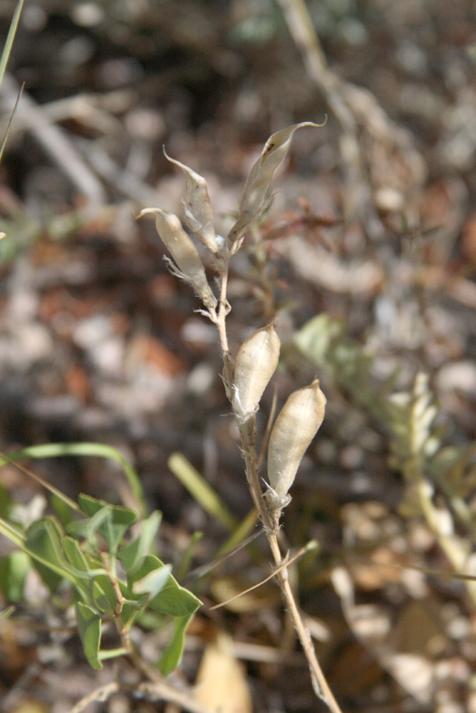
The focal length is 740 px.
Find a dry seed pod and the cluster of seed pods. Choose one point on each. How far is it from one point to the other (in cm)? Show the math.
Dry seed pod: at (293, 439), depth ≈ 10.3 cm
Cluster of seed pods: at (262, 340), depth ≈ 10.2 cm
Offset across the image ≈ 1.4 cm
Depth offset = 10.3 − 10.2 = 0.1 cm
Distance = √(offset across the image² + depth offset²) = √(1.4² + 0.1²) = 1.4 cm
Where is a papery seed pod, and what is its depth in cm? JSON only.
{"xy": [263, 177], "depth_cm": 10.3}
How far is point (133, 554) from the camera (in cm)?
11.3
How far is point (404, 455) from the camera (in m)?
0.153
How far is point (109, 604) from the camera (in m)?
0.113
